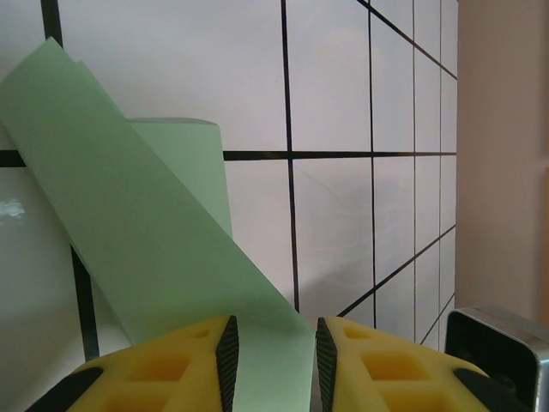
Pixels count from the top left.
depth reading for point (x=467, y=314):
15.2 centimeters
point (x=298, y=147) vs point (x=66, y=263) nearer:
point (x=66, y=263)
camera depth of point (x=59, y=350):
9.0 centimeters
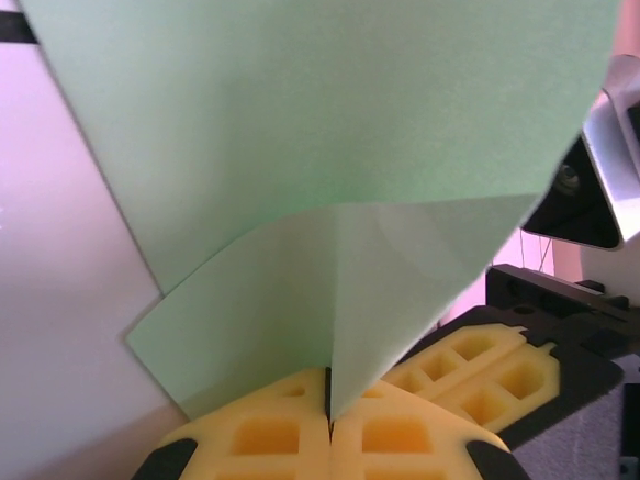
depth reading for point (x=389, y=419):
7.1 centimeters
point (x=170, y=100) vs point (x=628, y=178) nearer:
point (x=170, y=100)
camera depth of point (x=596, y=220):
11.0 centimeters
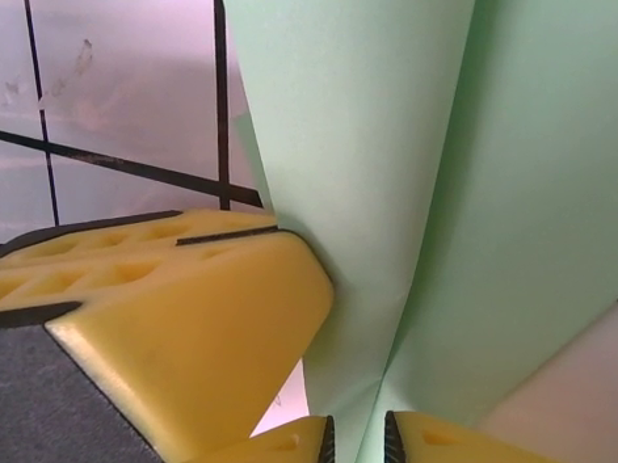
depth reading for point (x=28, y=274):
9.3 centimeters
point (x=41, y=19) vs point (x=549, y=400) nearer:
point (x=549, y=400)
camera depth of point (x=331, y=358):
10.2 centimeters
